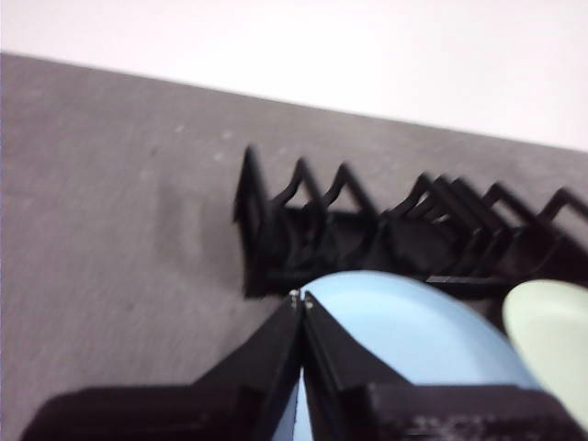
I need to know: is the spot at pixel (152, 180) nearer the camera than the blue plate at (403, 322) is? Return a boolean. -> false
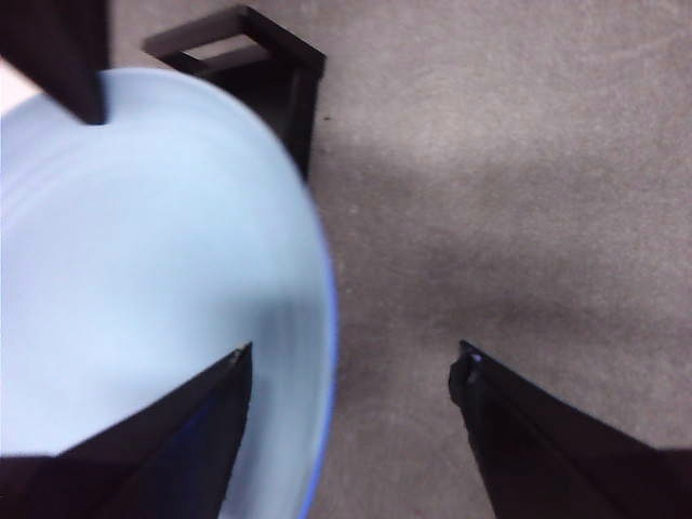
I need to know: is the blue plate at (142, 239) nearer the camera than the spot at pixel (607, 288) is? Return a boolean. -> true
